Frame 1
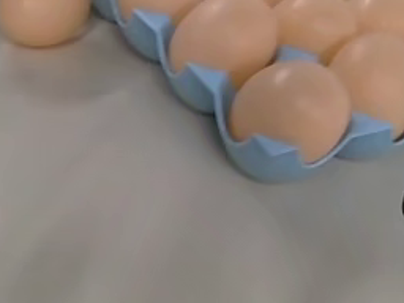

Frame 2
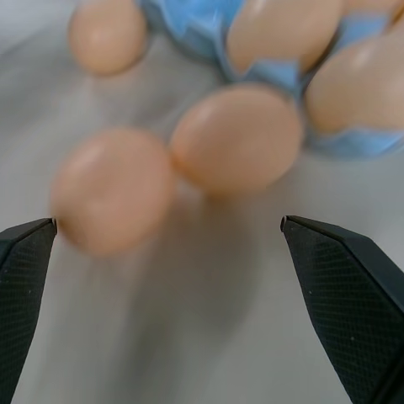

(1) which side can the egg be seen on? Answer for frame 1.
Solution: Right
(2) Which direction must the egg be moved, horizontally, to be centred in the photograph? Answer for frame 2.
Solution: Right
